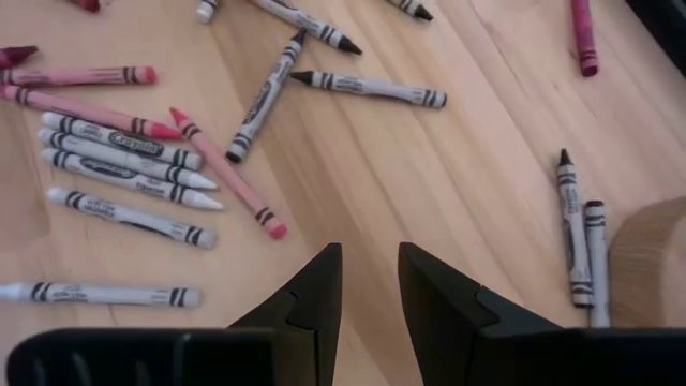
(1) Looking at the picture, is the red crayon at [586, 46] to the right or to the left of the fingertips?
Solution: right
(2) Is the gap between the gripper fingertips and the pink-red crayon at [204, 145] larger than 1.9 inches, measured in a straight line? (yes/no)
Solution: yes
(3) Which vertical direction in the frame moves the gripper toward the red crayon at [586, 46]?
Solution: up
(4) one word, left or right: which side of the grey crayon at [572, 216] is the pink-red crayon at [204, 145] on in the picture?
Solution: left
